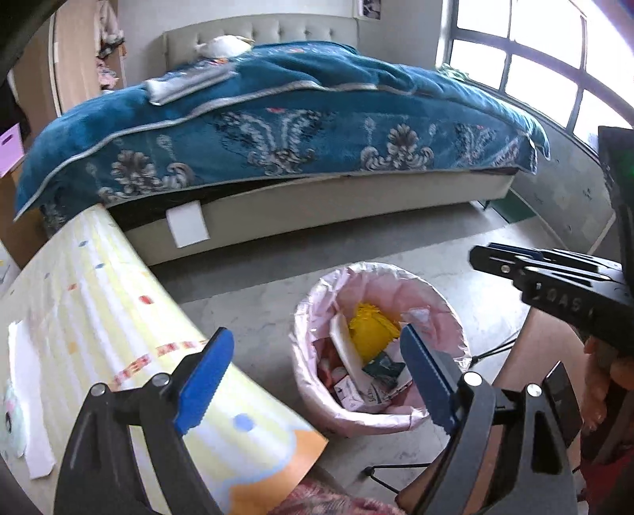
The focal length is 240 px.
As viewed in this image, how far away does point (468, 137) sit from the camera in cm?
52.4

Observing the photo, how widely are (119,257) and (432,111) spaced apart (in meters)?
0.663

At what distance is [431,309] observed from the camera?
0.371m

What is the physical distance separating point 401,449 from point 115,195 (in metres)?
0.819

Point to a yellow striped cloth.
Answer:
(100,317)

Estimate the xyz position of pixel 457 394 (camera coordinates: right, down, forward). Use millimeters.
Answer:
(46, 41, 62)

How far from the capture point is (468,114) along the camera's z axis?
1.519ft

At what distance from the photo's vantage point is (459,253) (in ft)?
2.675

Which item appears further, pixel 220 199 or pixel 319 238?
pixel 319 238

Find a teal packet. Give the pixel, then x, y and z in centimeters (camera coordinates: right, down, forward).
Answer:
(383,365), at (12.6, 18.4, 42.0)

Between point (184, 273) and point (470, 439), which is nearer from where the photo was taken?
point (470, 439)

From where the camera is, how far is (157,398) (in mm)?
57

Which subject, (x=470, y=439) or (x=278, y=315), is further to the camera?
(x=278, y=315)

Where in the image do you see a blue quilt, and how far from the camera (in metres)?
(277,130), 0.396 metres

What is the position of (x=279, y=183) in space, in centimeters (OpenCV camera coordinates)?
(-8.3, -18.8, 52.1)

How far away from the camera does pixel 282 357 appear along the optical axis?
0.558m

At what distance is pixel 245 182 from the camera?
1.590 feet

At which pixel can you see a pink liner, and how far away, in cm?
(380, 277), 40.0 cm

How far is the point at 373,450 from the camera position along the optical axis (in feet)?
1.364

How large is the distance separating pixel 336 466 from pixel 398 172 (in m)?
0.714

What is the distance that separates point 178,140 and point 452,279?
84.7cm

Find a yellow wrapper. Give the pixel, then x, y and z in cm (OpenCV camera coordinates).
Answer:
[371,331], at (9.8, 11.5, 41.8)
